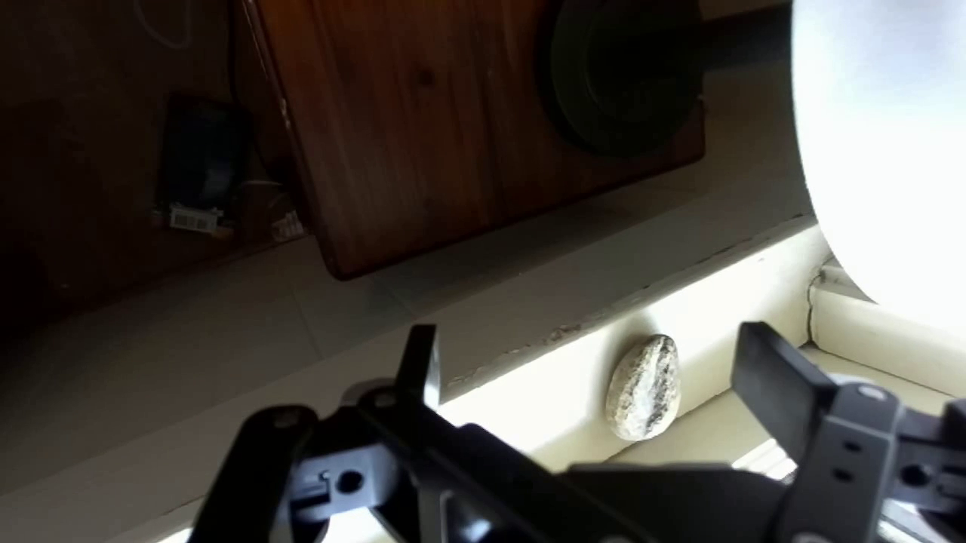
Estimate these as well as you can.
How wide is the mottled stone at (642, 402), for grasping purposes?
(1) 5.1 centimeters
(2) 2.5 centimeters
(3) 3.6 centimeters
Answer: 3
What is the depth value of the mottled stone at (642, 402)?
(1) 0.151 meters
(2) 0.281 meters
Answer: 2
